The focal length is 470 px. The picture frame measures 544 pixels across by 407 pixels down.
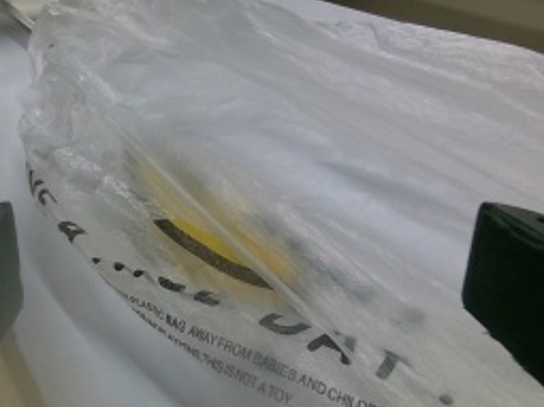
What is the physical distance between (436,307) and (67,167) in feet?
0.547

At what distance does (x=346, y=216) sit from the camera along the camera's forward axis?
0.247 meters

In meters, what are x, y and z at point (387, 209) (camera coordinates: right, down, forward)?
(0.059, 0.003, 0.255)

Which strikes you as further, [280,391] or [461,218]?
[461,218]

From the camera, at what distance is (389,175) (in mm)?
281

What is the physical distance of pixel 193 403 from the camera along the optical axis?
163 millimetres

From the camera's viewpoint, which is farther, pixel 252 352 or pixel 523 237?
pixel 252 352

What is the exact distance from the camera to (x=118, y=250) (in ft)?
0.539

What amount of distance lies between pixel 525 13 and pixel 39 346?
5.155 ft

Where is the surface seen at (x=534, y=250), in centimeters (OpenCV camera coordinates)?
(4.1, 0.7, 8.1)

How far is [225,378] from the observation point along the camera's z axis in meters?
0.172

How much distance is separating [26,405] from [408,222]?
0.191m

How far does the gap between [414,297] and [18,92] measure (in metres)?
0.312

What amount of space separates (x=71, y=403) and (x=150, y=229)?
0.068 metres

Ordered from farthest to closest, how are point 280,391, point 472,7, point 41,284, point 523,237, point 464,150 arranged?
1. point 472,7
2. point 464,150
3. point 41,284
4. point 280,391
5. point 523,237

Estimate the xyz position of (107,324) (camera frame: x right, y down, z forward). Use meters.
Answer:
(-0.067, 0.050, 0.183)

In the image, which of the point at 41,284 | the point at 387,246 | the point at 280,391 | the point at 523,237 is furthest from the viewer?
the point at 387,246

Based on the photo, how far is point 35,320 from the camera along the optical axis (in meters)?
0.181

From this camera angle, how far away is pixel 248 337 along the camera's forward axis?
14.0cm

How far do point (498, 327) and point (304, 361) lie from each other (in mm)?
61

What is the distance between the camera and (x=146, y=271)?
0.158 metres

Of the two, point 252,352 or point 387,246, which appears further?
point 387,246

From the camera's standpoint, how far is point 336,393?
0.132 meters
